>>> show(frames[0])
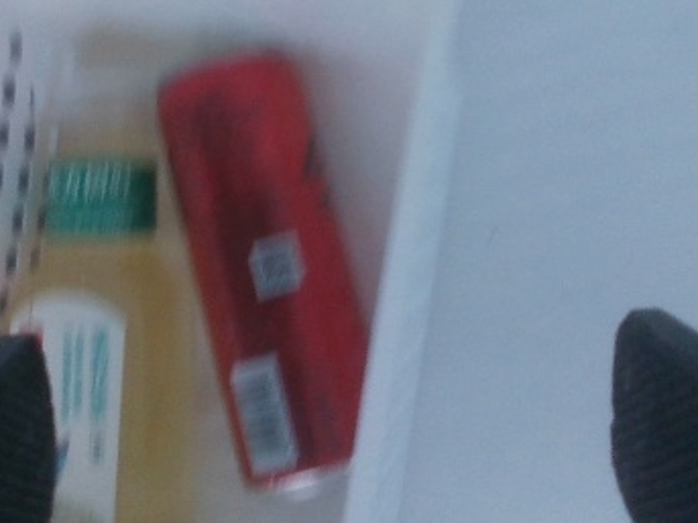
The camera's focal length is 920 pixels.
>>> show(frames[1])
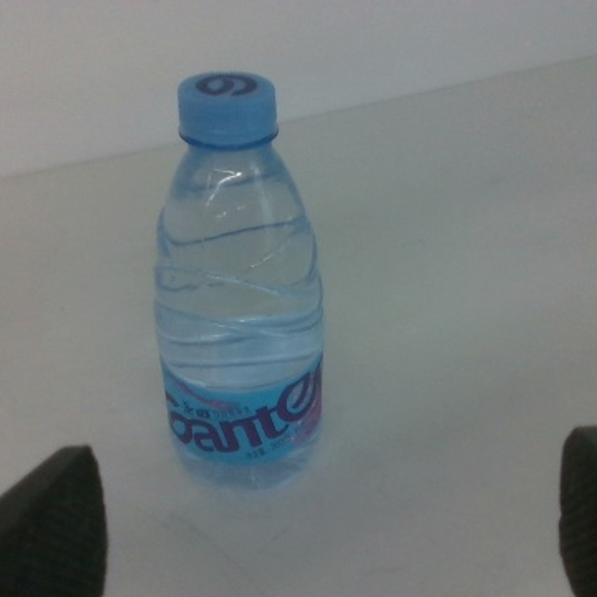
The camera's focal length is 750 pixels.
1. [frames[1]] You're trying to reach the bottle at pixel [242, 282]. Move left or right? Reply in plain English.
The bottle at pixel [242, 282]? left.
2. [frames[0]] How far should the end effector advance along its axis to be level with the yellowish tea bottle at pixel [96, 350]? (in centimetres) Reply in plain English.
That'd be 17.9 cm.
